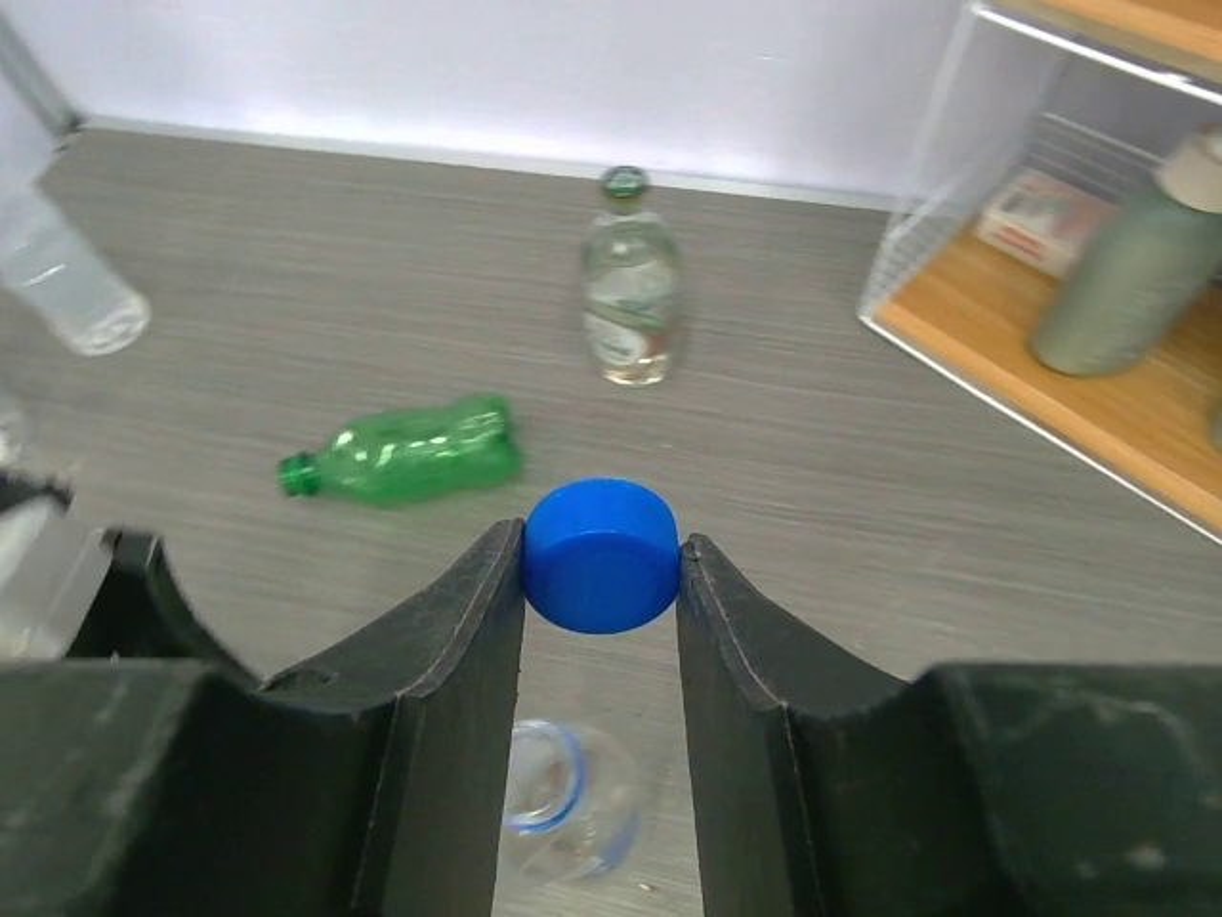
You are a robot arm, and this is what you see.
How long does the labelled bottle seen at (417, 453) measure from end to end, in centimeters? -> roughly 15.5 centimeters
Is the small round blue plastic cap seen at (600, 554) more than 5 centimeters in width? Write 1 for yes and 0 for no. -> 0
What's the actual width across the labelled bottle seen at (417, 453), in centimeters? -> roughly 6.1 centimeters
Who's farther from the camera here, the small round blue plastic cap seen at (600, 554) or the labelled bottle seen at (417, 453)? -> the labelled bottle
